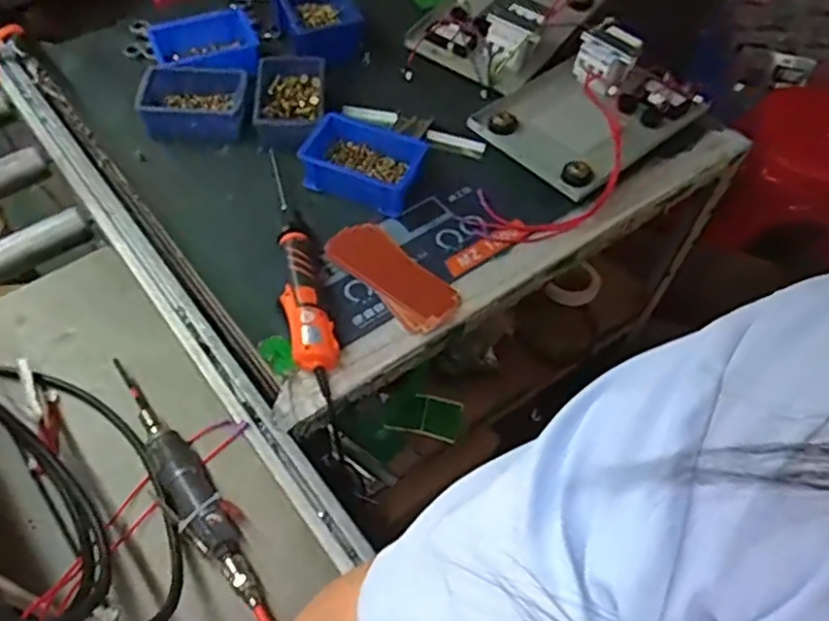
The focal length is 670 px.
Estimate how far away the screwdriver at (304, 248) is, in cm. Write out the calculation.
Opposite edges: (272, 150), (317, 373)
Actual span across the line of sight ≈ 27.7 cm
Span in the image = √((317 − 272)² + (373 − 150)²) = 227 px
Distance from the camera = focal length × actual span ÷ span in the image = 670 × 27.7 ÷ 227 = 81.8 cm
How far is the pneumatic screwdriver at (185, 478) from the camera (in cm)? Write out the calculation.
Opposite edges: (113, 362), (277, 620)
Actual span across the line of sight ≈ 32.0 cm
Span in the image = √((277 − 113)² + (620 − 362)²) = 306 px
Distance from the camera = focal length × actual span ÷ span in the image = 670 × 32.0 ÷ 306 = 70.1 cm
